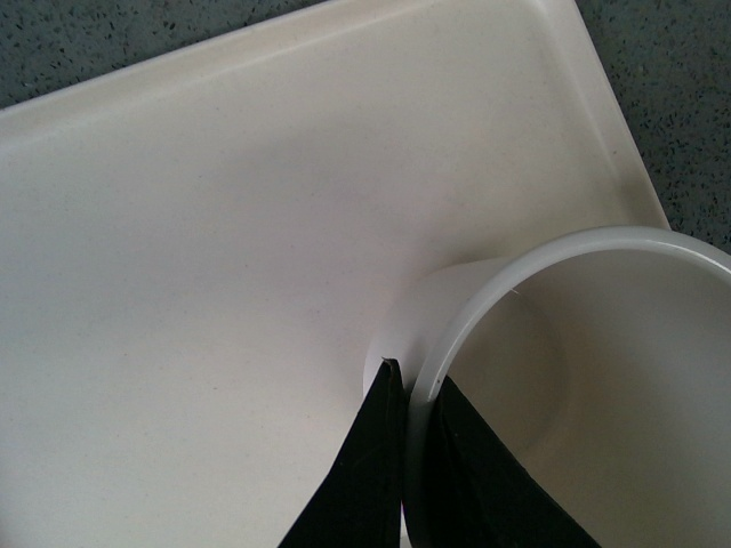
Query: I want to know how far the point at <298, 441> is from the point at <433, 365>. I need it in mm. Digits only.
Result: 114
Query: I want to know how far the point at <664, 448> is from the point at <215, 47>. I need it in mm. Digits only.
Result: 206
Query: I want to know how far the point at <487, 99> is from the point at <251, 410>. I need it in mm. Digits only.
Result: 163
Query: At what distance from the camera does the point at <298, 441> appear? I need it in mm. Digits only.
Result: 178
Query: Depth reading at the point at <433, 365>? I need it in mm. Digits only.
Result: 82
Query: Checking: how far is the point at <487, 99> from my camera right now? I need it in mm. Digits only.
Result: 197
